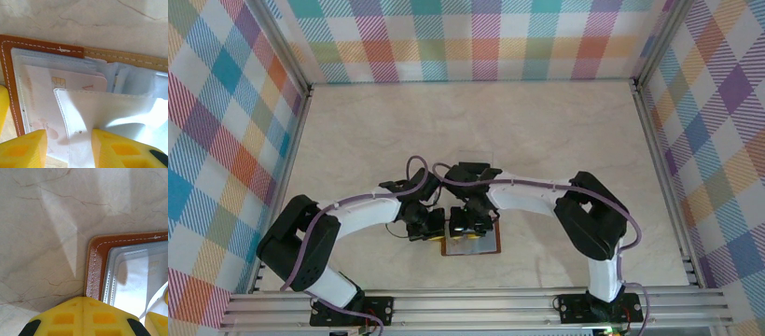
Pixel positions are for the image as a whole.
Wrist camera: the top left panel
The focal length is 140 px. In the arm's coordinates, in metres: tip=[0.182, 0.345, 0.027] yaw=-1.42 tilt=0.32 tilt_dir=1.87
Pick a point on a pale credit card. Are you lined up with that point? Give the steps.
Pale credit card: at (61, 86)
Going straight down, the gripper lands at: (70, 132)
Offset right in the picture: about -0.006 m
Offset up in the picture: about 0.035 m
Picture right, in the arm's axes = (cos(yaw), sin(yaw)) = (cos(-1.42), sin(-1.42)) = (0.150, -0.989)
Picture up, in the arm's axes = (-sin(yaw), cos(yaw)) = (0.989, 0.150)
Move = offset right * picture right + offset up * picture up = -0.006 * (0.150, -0.989) + 0.035 * (0.989, 0.150) = (0.034, 0.011) m
New position = tip + move = (0.182, 0.345) + (0.034, 0.011) = (0.216, 0.356) m
Distance to move = sqrt(0.034^2 + 0.011^2) = 0.036 m
Lined up (within 0.02 m)? 0.036 >= 0.02, so no
